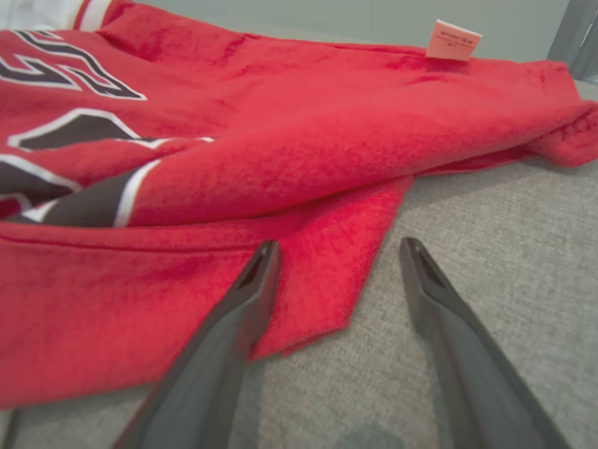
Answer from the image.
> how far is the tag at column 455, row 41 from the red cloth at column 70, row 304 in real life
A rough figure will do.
~0.21 metres
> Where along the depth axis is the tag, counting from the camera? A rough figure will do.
~0.17 metres
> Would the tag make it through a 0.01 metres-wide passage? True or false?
false
